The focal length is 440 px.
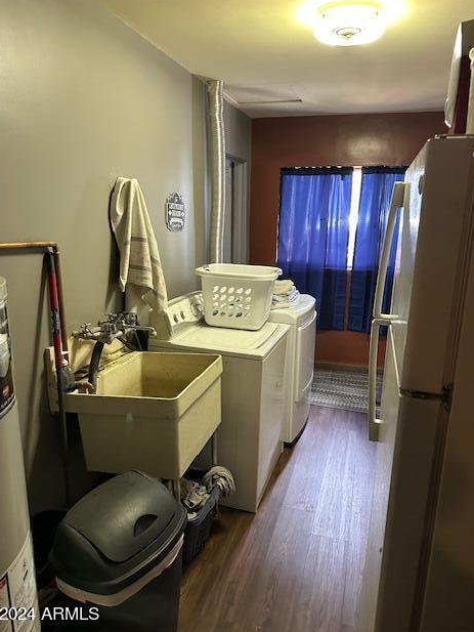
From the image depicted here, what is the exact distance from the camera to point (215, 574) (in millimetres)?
1964

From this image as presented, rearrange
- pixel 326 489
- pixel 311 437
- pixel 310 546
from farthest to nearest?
1. pixel 311 437
2. pixel 326 489
3. pixel 310 546

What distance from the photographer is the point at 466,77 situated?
3.77 feet

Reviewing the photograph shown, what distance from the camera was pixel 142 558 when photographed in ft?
4.14

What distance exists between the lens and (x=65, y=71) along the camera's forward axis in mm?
1700

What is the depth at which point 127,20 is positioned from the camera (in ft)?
6.63

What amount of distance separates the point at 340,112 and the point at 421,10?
2130 millimetres

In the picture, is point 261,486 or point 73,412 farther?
point 261,486

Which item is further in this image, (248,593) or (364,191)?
(364,191)

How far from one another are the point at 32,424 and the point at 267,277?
4.51 ft

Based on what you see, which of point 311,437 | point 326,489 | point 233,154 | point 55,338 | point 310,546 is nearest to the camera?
point 55,338

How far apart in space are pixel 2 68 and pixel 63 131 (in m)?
0.32

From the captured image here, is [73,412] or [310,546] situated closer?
[73,412]

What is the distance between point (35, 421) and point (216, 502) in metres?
0.93

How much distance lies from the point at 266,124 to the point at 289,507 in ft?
11.0

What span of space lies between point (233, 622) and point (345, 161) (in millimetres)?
3644

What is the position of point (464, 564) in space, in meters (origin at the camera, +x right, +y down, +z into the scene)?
(0.43, 0.48, 0.84)

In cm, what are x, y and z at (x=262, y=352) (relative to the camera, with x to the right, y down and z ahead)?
(13, 18, 219)

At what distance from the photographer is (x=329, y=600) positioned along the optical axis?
72.5 inches

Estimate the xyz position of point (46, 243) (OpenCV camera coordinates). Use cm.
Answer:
(-70, -27, 163)

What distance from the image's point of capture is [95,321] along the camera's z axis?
6.61 ft

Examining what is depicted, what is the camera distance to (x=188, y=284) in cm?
300

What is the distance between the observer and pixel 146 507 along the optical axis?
1367mm
